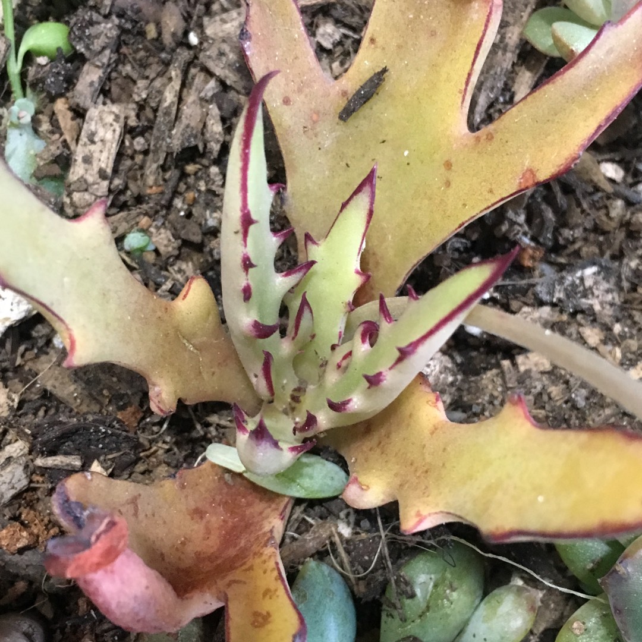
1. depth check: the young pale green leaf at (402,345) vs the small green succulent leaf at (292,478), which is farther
The small green succulent leaf.
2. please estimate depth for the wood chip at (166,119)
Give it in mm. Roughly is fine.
199 mm.
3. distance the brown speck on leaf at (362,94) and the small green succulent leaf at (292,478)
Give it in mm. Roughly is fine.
67 mm.
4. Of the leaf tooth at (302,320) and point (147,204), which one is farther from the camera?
Point (147,204).
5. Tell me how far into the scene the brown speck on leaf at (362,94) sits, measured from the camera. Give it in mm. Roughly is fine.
175 mm.
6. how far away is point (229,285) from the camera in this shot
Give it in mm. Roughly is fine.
159 mm.
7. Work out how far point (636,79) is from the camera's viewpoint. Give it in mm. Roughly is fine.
158 mm.
